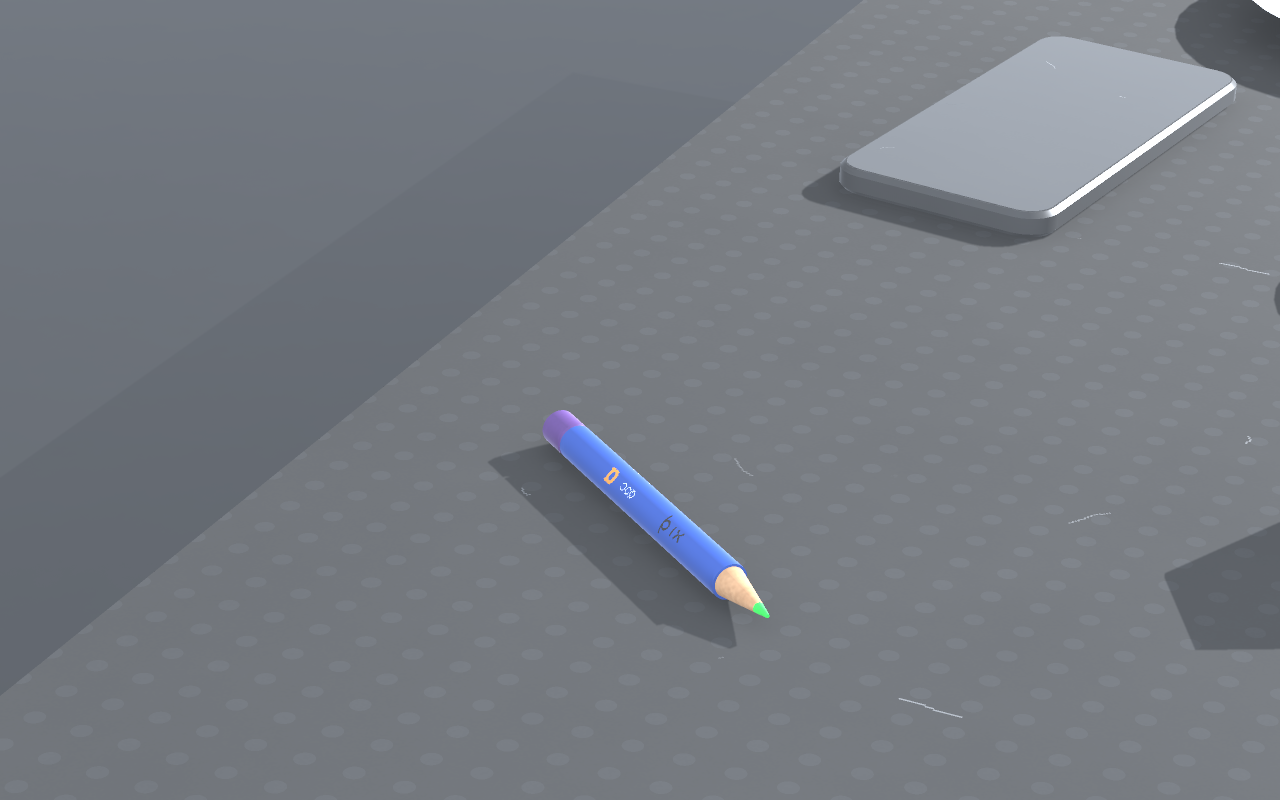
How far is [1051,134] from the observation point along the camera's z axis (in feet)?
3.162

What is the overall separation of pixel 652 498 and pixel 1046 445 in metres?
0.113

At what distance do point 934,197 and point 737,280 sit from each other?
0.078 meters

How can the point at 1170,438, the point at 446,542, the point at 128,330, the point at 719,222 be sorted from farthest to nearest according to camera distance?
the point at 128,330 → the point at 719,222 → the point at 1170,438 → the point at 446,542

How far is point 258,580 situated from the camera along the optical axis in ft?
2.358

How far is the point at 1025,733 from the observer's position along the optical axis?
667mm

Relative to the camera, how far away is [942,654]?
0.696 metres

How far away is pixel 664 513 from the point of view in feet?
2.408

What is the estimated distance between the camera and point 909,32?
3.512ft

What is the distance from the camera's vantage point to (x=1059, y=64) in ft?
3.350

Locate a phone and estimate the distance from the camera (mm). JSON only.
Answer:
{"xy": [1038, 136], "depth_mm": 962}

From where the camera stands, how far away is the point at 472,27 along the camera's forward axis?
3.792 meters

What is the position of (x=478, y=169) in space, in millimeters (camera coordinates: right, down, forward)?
(-177, -252, 3380)

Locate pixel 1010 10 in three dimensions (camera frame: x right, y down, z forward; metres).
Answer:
(0.131, -0.138, 1.094)

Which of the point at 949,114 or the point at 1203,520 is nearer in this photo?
the point at 1203,520

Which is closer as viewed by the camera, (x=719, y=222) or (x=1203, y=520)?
(x=1203, y=520)

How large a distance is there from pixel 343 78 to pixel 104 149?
34.1 cm

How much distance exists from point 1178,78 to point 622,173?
2380mm
